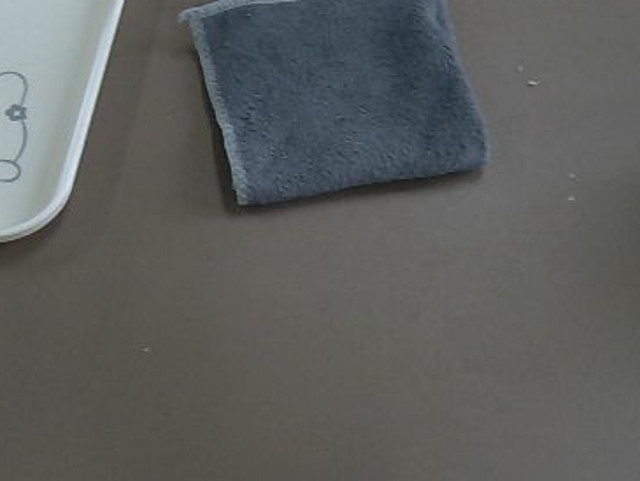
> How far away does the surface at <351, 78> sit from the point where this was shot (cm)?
40.7 centimeters
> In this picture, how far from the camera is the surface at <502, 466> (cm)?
33.1 centimeters
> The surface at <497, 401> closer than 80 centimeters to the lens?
yes
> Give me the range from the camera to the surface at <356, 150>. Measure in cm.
38.3 centimeters
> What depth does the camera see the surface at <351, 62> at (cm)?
41.2 centimeters
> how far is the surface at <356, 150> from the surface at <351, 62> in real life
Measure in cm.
5.4 centimeters
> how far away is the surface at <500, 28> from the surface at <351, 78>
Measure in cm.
9.0 centimeters
